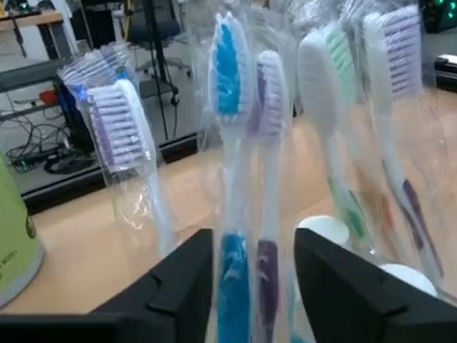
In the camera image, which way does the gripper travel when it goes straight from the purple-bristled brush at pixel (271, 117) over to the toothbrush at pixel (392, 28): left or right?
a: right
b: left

a: right

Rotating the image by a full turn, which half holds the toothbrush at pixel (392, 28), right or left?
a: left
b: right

b: right

